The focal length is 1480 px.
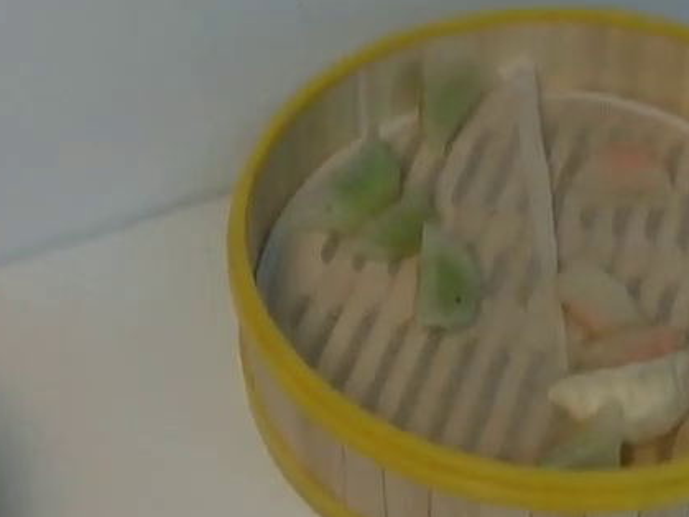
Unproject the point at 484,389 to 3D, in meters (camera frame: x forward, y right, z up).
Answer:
(0.552, 0.052, -0.049)

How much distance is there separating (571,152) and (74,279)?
218mm

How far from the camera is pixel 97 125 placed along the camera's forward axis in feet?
2.057

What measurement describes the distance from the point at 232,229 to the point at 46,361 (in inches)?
4.22

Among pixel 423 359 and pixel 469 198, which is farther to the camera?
pixel 469 198

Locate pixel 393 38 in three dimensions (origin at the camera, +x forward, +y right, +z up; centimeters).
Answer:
(62.9, 2.1, 9.2)

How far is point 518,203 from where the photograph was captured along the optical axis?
24.33 inches

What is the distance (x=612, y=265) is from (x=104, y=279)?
21.5 centimetres

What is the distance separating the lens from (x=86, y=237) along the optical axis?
26.04 inches

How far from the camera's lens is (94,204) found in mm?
656

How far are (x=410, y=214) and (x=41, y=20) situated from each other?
15.9 cm

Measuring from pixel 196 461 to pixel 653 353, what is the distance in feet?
0.587

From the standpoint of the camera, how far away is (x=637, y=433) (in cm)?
53.1

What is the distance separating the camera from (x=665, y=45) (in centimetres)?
64.6

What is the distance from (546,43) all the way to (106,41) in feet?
0.627

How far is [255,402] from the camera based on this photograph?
22.32 inches

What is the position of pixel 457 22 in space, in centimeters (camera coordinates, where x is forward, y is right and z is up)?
(63.9, 4.9, 10.1)

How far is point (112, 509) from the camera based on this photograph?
558mm

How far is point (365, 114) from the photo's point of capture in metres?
0.634
